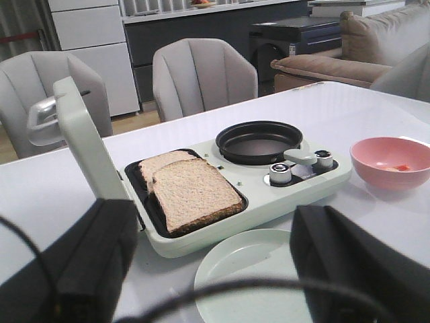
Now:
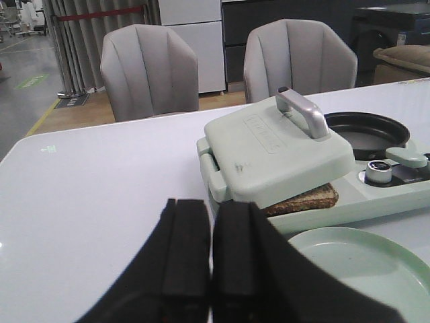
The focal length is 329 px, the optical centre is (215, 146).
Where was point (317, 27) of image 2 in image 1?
[217, 44]
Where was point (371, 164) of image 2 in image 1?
[273, 167]
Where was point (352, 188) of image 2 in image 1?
[259, 191]
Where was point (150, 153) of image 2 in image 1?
[58, 189]
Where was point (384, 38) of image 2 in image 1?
[278, 50]
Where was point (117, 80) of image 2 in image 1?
[14, 112]
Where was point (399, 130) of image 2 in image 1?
[294, 133]
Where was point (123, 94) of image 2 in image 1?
[24, 127]
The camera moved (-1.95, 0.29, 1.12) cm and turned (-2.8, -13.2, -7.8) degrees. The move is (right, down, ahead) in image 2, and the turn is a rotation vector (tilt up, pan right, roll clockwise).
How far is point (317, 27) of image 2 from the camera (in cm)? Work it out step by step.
Same point in image 1: (217, 44)
Lens distortion: small
Corrected for the turn = (217, 44) rotated by (2.8, 13.2, 7.8) degrees = (311, 29)
Shift in x = 311 − 317 = -6 px, too small to triangulate
Depth ≈ 142.0 cm
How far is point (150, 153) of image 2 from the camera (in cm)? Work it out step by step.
Same point in image 1: (58, 189)
Lens distortion: small
Corrected for the turn = (58, 189) rotated by (2.8, 13.2, 7.8) degrees = (141, 155)
Shift in x = 141 − 150 = -9 px, too small to triangulate
Depth ≈ 73.6 cm
